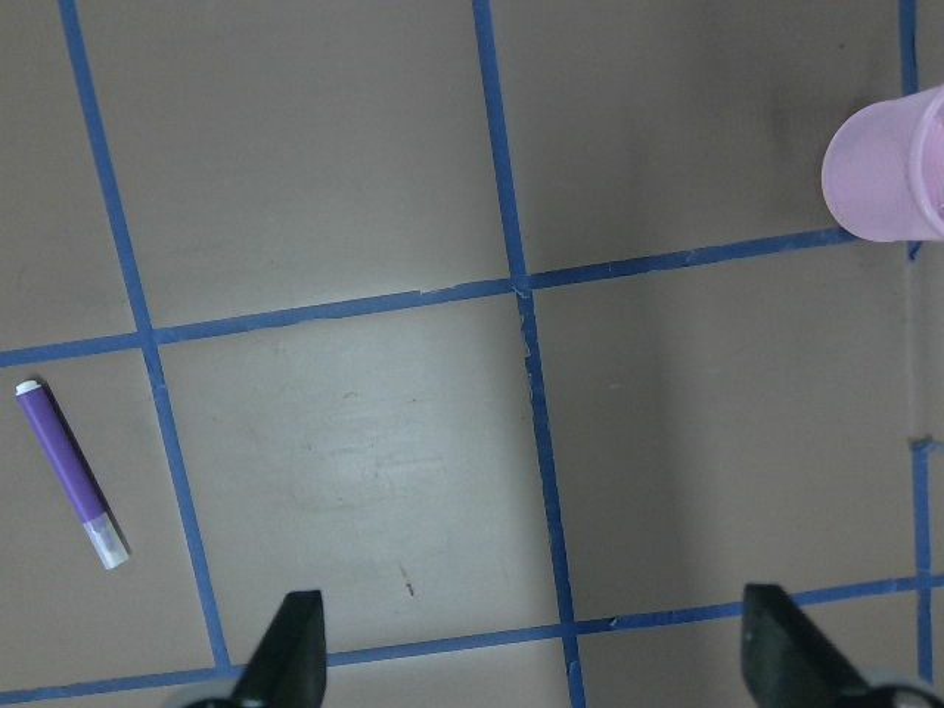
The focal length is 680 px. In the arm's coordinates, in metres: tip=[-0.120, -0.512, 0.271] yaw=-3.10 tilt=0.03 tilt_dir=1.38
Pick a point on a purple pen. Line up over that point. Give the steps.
Purple pen: at (67, 463)
Spot straight below the gripper: (501, 385)
Error right in the picture ≈ -0.282 m
Error up in the picture ≈ -0.044 m
Picture right, in the arm's axes = (cos(yaw), sin(yaw)) = (cos(-3.10), sin(-3.10)) = (-0.999, -0.042)
Picture up, in the arm's axes = (-sin(yaw), cos(yaw)) = (0.042, -0.999)
Move = error right × picture right + error up × picture up = -0.282 × (-0.999, -0.042) + (-0.044) × (0.042, -0.999) = (0.280, 0.056) m
New position = tip + move = (-0.120, -0.512) + (0.280, 0.056) = (0.160, -0.456) m
Length of the move = √(0.280² + 0.056²) = 0.286 m
Lined up before moving (within 0.02 m)? 0.286 ≥ 0.02, so no
